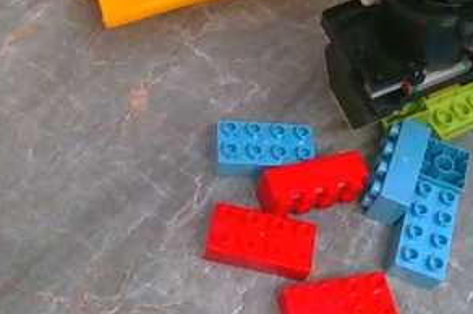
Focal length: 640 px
**Question:** If the arm must stay on the far side of the blue brick @ (248, 146) from the small red lego @ (324, 182), which side of the blue brick @ (248, 146) should it be on, right or left?
A. left B. right
**Answer:** A

**Question:** If a flashlight at the small red lego @ (324, 182) were aimed straight at the blue brick @ (248, 146), which way across the photo would its beam point, right or left?
A. right B. left
**Answer:** B

